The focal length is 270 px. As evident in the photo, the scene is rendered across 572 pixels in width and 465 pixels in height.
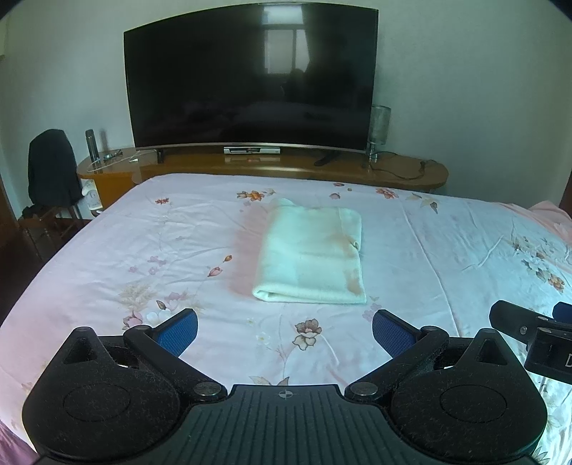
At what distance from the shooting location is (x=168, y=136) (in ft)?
3.854

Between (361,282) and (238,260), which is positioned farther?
(238,260)

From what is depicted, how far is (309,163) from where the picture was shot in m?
1.142

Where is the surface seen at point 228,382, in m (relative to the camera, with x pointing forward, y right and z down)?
(0.301, -0.073, 0.170)

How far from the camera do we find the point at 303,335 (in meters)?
0.366

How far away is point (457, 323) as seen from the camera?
1.215 ft

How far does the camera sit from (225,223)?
586 mm

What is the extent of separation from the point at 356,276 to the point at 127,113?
1.714 m

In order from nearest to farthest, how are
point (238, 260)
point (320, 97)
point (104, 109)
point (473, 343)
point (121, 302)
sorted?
1. point (473, 343)
2. point (121, 302)
3. point (238, 260)
4. point (320, 97)
5. point (104, 109)

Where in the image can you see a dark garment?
(52, 168)

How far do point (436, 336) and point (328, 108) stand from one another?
3.769 ft

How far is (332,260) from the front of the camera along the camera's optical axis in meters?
0.462

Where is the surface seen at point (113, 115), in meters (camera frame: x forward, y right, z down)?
(1.342, -1.156, -0.878)

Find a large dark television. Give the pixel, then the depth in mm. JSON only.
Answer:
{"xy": [250, 86], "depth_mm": 1007}

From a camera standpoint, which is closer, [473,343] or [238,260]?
[473,343]

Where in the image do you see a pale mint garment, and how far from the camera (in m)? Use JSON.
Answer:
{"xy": [311, 256], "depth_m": 0.470}

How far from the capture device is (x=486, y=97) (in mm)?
1025

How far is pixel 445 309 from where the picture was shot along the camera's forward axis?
1.298 ft

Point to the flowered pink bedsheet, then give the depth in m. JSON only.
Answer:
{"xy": [143, 250], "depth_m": 0.492}

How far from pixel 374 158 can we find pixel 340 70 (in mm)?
487

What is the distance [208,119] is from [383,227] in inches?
37.79

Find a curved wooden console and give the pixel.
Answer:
(272, 170)

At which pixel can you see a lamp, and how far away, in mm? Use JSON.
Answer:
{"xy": [379, 132], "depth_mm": 1185}
